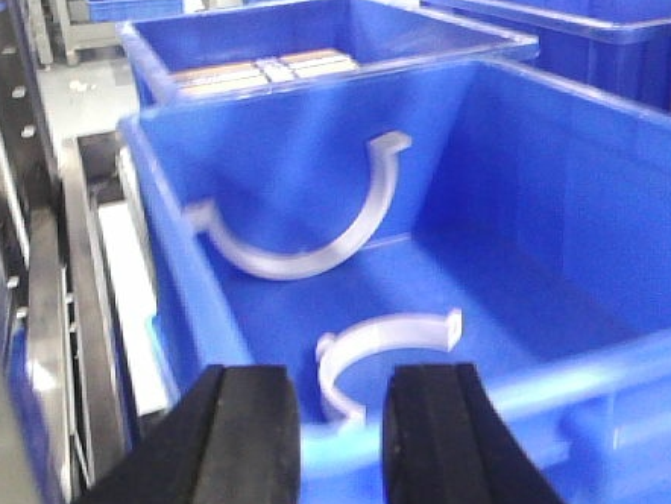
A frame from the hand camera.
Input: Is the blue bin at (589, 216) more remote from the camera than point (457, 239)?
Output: no
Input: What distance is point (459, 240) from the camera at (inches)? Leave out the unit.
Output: 26.1
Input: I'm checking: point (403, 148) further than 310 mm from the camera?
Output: yes
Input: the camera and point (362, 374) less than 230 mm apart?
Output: no
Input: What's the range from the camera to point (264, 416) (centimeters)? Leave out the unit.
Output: 10.0
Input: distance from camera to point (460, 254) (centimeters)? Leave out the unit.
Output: 64.2
